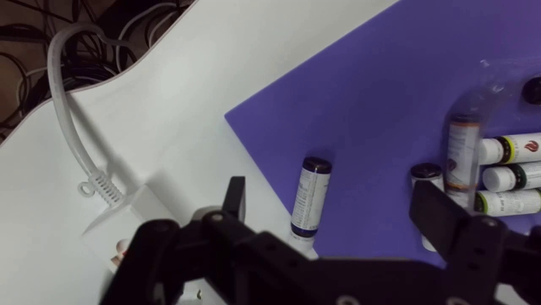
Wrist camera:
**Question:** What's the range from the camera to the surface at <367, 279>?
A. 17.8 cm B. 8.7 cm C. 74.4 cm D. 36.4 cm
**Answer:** B. 8.7 cm

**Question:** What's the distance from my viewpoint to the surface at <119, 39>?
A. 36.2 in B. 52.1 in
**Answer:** A. 36.2 in

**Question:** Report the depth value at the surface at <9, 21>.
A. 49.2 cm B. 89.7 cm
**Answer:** B. 89.7 cm

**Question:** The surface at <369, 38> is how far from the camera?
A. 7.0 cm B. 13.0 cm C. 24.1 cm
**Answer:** C. 24.1 cm

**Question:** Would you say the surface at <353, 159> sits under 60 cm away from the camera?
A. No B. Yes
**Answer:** B. Yes

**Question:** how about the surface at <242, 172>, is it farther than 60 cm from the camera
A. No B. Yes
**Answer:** A. No

